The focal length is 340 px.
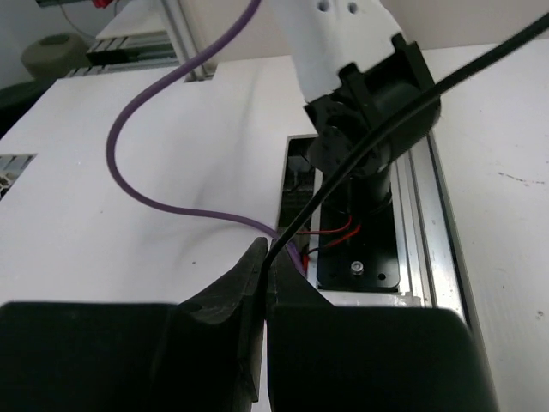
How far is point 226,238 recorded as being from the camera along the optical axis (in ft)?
1.12

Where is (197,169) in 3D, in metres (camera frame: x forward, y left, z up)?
(0.413, 0.103, 0.042)

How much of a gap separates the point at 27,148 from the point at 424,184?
56.3 centimetres

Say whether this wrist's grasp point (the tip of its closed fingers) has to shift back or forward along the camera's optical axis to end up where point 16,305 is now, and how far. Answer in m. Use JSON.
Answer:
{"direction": "back", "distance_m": 0.115}

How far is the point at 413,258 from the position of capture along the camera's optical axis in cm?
29.7

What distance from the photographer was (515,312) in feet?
0.84

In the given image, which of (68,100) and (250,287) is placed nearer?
(250,287)

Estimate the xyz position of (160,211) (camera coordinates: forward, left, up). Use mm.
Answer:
(380, 137, -9)

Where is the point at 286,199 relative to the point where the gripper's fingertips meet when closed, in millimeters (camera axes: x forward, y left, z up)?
(211, -11, 23)

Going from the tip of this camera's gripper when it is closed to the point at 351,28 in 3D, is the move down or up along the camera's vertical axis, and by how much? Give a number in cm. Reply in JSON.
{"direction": "up", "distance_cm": 12.3}

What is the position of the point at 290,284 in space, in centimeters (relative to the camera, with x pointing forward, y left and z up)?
(9.2, -0.2, -2.2)

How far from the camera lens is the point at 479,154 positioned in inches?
14.17

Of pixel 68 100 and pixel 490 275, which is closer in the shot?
pixel 490 275

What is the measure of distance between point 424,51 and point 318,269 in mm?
396

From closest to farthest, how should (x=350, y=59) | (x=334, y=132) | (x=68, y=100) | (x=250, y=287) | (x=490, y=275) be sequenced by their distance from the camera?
1. (x=250, y=287)
2. (x=350, y=59)
3. (x=334, y=132)
4. (x=490, y=275)
5. (x=68, y=100)

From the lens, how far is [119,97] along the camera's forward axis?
557 millimetres

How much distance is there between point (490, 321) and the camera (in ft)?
0.84

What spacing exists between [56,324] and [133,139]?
1.615 ft

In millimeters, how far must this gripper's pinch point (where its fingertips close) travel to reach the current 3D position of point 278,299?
68

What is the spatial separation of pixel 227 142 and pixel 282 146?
0.243 feet

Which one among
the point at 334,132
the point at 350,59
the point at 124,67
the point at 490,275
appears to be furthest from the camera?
the point at 124,67

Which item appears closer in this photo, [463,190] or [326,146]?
[326,146]

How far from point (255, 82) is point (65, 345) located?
0.52 metres

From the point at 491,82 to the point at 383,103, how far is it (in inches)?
12.26

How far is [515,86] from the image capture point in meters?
0.42

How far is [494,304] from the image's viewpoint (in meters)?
0.26

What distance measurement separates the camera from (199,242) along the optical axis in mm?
344
